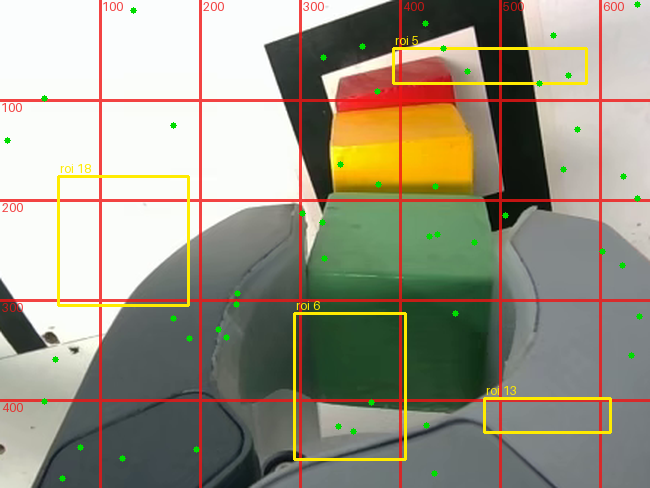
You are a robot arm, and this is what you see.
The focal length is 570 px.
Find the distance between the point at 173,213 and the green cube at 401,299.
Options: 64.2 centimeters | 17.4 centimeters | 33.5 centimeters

17.4 centimeters

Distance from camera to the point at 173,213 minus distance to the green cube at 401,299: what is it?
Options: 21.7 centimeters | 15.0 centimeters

15.0 centimeters

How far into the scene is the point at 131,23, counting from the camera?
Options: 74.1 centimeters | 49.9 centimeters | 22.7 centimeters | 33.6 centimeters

22.7 centimeters

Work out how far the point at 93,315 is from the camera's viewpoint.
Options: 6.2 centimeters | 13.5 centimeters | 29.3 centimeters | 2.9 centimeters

29.3 centimeters

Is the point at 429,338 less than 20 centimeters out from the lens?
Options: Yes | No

Yes

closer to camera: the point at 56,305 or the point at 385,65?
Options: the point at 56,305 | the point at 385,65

the point at 385,65

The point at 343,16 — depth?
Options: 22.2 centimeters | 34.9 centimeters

22.2 centimeters

